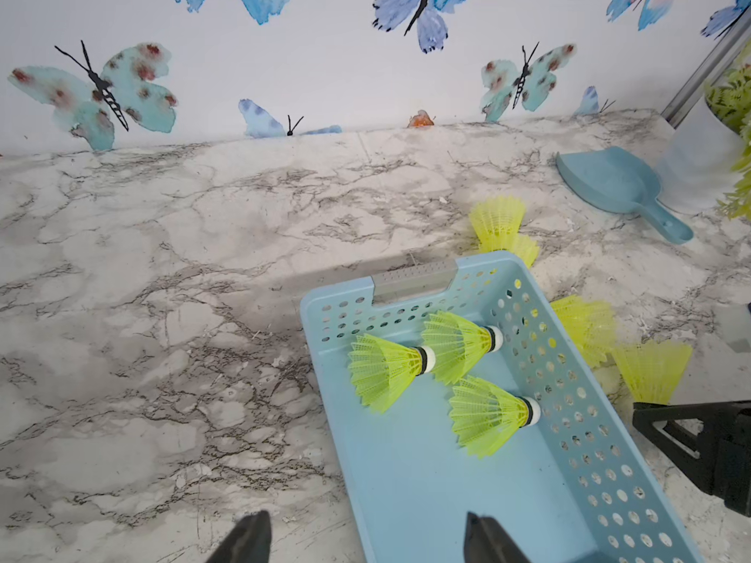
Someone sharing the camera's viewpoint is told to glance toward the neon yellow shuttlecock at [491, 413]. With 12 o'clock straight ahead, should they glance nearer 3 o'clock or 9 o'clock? 3 o'clock
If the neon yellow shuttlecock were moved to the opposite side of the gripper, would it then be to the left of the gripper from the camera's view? yes
